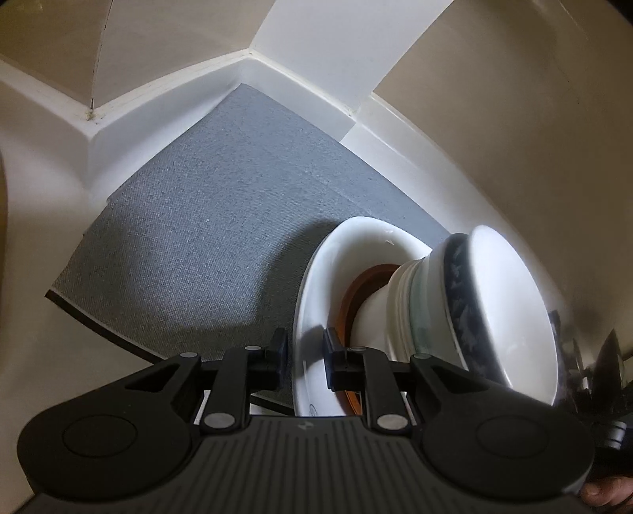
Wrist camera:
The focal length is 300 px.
Give the 3D distance separating the grey mat @ (206,245) and the spot at (399,102). Use centimetres.
Answer:
Roughly 38.9 centimeters.
Find the distance between the spot at (292,218) and the camera. Use centimetres.
Answer:
Roughly 23.8 centimeters.
How far is the spot at (235,158) located from the spot at (291,202)? Use centimetres.
Answer:
Roughly 6.1 centimeters.
How far is the spot at (235,158) from me, looking through this camera? Use centimetres.
Answer:
Roughly 22.8 centimeters.
